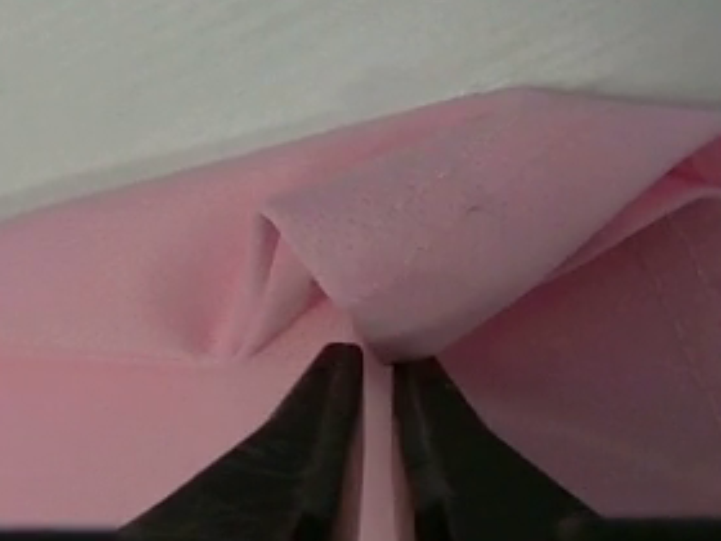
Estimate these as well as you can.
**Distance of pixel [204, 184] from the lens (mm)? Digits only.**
165

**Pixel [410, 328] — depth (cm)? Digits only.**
14.5

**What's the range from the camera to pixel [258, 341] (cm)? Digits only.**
16.6

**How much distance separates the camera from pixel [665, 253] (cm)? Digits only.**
14.0

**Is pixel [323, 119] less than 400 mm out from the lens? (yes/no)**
yes

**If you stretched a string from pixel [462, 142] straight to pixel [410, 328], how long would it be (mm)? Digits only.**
28

